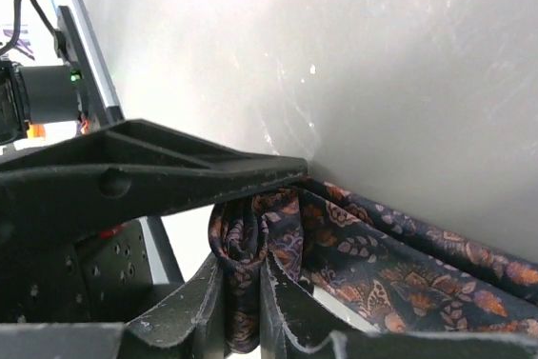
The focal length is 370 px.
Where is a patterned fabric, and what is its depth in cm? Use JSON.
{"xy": [408, 274], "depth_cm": 12.1}
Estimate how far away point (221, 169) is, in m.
0.13
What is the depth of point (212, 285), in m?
0.10
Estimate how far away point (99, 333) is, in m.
0.03
